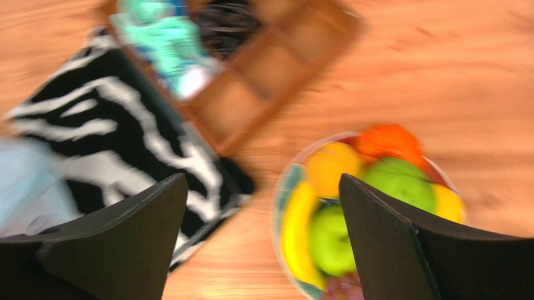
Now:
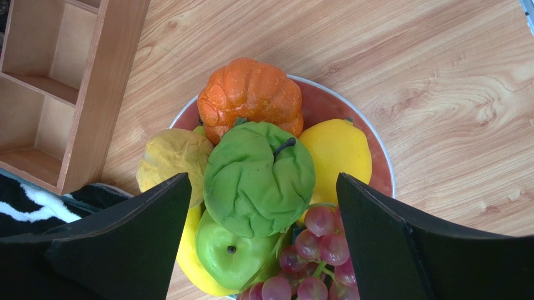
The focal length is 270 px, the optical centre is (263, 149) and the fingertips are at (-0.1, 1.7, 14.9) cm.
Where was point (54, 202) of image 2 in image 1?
[204, 157]
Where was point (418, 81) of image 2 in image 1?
[495, 190]
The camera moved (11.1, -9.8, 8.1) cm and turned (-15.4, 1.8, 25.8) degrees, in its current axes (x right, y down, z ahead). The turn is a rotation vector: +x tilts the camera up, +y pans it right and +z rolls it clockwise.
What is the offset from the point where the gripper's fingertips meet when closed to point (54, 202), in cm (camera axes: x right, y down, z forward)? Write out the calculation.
Same point in image 1: (204, 157)
Lens distortion: small
Corrected for the turn = (204, 157) rotated by (15.4, -1.8, -25.8) degrees = (188, 113)
Parallax in x = 188 − 54 = 134 px
Pixels from centre = 188 − 263 = -75 px
Depth = (focal length × move right − pixels from centre × move ahead) / parallax = (270 × 11.1 − (-75) × 8.1) / 134 = (2997 − (-607.5)) / 134 = 3604.5 / 134 = 26.9 cm
Right of the camera ≈ -21.1 cm
Down from the camera ≈ 5.4 cm
From the fingertips = (right, down, depth) − fingertips = (-21.1, 5.4, 26.9) − (-0.1, 1.7, 14.9) = (-21.0, 3.7, 12.0) cm
If I closed now, would that point be between the fingertips? no
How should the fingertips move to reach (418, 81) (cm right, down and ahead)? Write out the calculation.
Same point in image 1: (495, 190)
Lens distortion: small
Corrected for the turn = (495, 190) rotated by (15.4, -1.8, -25.8) degrees = (470, 14)
Parallax in y = 14 − 81 = -67 px
Pixels from centre = 14 − 149 = -135 px
Depth = (focal length × move down − pixels from centre × move ahead) / parallax = (270 × (-9.8) − (-135) × 8.1) / (-67) = (-2646 − (-1093.5)) / (-67) = -1552.5 / (-67) = 23.2 cm
Right of the camera = (x − centre x) × depth / focal length = (418 − 263) × 23.2 / 270 = 13.3 cm
Down from the camera = (y − centre y) × depth / focal length = (81 − 149) × 23.2 / 270 = -5.8 cm
From the fingertips = (right, down, depth) − fingertips = (13.3, -5.8, 23.2) − (-0.1, 1.7, 14.9) = (13.4, -7.5, 8.3) cm
If I closed now, would that point be between the fingertips? no
